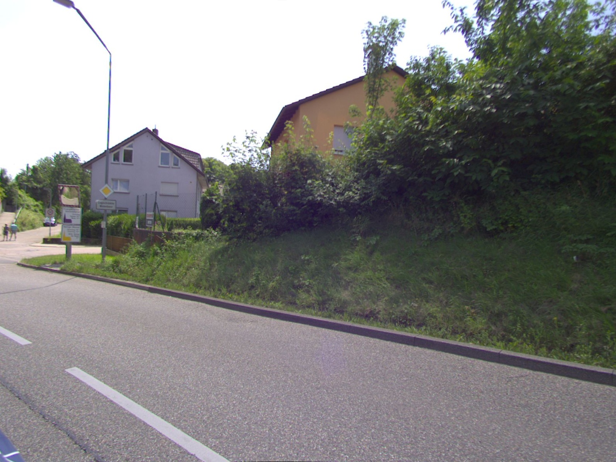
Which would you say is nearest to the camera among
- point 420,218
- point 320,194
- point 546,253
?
point 546,253

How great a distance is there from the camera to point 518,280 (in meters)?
6.02

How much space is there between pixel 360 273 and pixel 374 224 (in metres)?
1.50

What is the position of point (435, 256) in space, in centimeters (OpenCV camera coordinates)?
(231, 46, 716)

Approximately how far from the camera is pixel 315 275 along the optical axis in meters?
8.13

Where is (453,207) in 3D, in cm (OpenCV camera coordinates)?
(304, -49, 828)

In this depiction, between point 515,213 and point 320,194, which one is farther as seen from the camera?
point 320,194

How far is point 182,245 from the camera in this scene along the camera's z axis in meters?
11.8

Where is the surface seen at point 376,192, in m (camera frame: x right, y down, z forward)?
(1.52, -0.84, 8.67)

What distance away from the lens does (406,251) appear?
300 inches

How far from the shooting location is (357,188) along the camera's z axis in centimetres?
1029

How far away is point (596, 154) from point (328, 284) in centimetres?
517

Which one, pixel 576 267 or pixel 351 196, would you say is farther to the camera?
pixel 351 196

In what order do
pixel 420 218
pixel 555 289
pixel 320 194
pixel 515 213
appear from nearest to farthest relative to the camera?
pixel 555 289 < pixel 515 213 < pixel 420 218 < pixel 320 194

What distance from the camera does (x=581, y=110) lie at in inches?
273

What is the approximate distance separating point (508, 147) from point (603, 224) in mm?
1965

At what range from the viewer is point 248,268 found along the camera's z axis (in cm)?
939

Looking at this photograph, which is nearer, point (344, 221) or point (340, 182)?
point (344, 221)

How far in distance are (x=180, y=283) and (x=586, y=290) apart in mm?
7980

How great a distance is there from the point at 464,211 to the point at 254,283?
4716mm

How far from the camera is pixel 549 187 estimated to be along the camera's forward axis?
287 inches

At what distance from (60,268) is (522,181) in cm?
1407

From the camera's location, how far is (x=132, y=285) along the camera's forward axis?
9859mm
